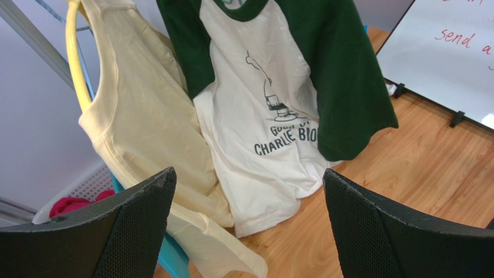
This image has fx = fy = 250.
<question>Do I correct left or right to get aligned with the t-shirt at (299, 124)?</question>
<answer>right</answer>
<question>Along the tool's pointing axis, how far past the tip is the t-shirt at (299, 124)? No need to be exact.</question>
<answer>0.29 m forward.</answer>
